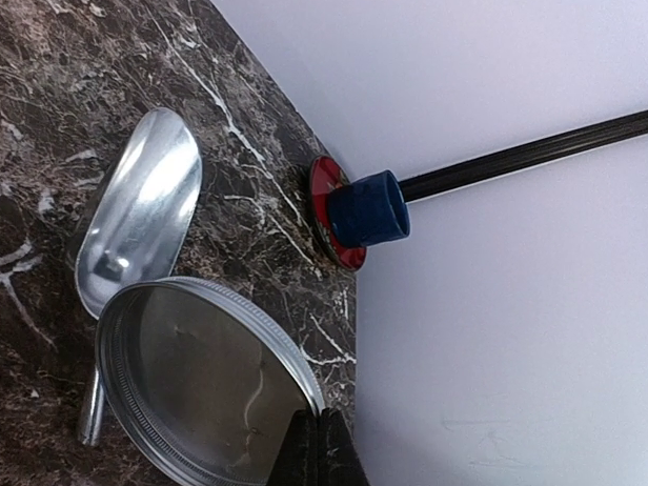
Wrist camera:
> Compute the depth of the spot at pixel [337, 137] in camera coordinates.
Maybe 565 mm.
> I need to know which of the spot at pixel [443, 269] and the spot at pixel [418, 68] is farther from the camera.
The spot at pixel [443, 269] is more distant.
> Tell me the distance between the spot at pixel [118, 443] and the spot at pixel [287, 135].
I'd say 379 mm.
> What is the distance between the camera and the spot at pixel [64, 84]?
The spot at pixel [64, 84] sits about 172 mm away.
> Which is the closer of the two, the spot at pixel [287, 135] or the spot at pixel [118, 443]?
The spot at pixel [118, 443] is closest.
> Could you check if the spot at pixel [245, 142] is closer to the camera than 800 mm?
Yes
